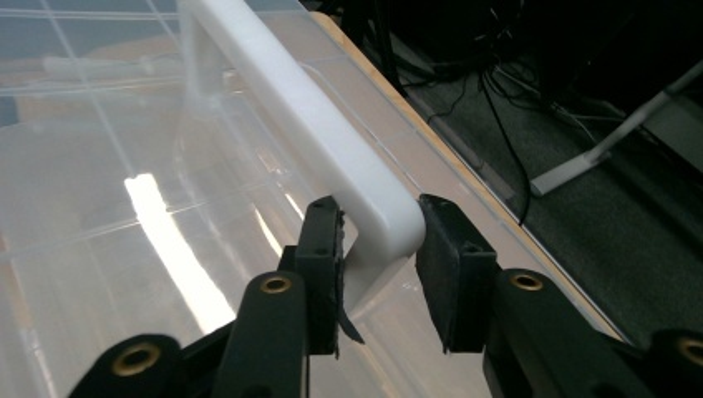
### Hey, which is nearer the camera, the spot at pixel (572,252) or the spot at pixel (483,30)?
spot at pixel (572,252)

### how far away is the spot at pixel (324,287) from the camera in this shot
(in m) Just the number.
0.08

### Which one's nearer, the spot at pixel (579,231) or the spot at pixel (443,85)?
spot at pixel (579,231)

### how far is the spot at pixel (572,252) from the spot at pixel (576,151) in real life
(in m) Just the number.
0.51

